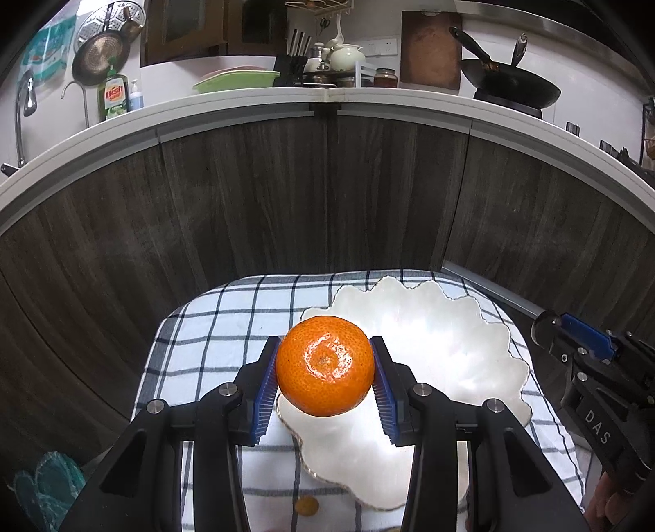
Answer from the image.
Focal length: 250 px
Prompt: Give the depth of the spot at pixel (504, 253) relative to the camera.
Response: ~45.3 centimeters

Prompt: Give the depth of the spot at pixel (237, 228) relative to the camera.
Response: ~55.8 centimeters

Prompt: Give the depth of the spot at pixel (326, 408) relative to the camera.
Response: ~9.0 centimeters

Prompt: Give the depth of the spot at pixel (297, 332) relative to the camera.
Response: ~10.4 centimeters

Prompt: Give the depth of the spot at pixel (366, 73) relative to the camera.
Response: ~78.5 centimeters

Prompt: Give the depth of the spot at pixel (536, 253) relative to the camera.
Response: ~39.5 centimeters

